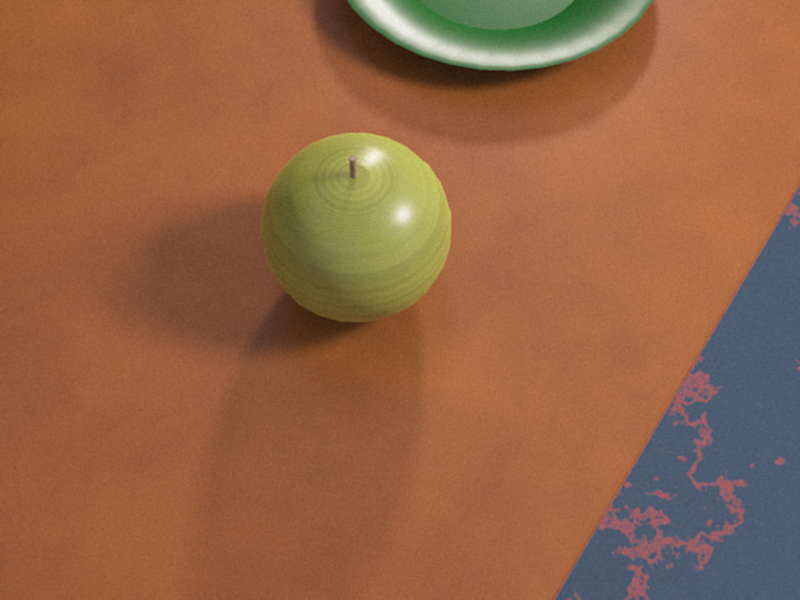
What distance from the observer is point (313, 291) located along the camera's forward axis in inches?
15.67

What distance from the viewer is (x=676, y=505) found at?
45.01 inches

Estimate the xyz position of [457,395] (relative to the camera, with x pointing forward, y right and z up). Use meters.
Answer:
(0.421, 0.021, -0.035)

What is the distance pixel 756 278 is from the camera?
50.34 inches

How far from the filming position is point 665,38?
1.674 ft

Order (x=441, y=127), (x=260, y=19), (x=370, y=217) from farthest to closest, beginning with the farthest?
(x=260, y=19) → (x=441, y=127) → (x=370, y=217)

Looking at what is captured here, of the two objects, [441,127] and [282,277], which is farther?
[441,127]

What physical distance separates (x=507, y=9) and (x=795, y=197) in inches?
36.23

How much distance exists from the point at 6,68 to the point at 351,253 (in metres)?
0.211

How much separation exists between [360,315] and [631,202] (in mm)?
132

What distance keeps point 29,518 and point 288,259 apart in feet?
0.417

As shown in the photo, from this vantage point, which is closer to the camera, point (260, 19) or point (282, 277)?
point (282, 277)

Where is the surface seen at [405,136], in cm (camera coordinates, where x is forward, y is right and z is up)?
(48.2, 0.2, 6.9)

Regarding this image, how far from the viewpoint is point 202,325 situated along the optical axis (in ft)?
1.428

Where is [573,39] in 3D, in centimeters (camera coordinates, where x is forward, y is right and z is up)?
(49.3, 7.5, 11.2)

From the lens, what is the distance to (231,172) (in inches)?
18.58

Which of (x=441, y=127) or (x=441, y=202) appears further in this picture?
(x=441, y=127)

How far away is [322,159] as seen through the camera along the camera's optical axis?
39.8cm

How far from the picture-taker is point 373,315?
408mm

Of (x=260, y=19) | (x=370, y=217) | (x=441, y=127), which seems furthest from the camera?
(x=260, y=19)

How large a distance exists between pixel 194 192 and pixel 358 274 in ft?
0.360

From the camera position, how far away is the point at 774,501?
1.146 meters

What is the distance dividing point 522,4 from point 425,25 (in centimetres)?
4.9
